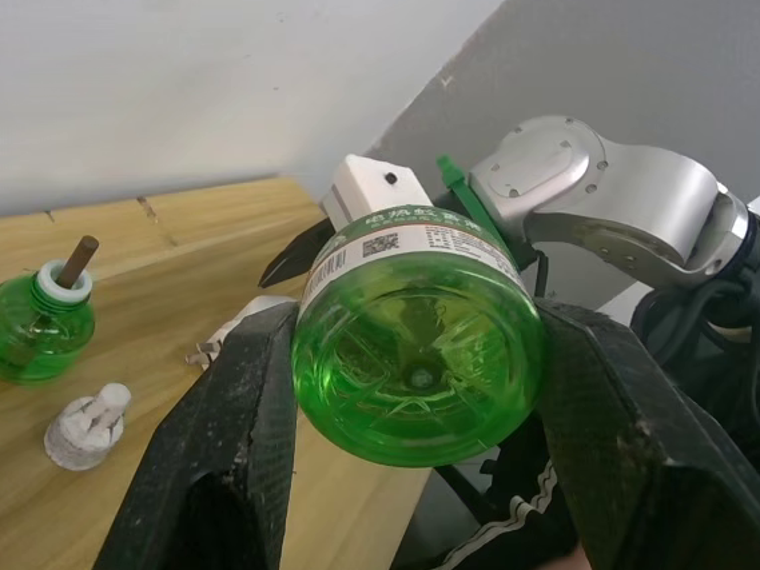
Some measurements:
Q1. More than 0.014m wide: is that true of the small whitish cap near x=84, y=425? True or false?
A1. true

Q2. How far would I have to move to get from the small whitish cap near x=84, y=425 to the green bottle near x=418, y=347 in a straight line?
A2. 0.196m

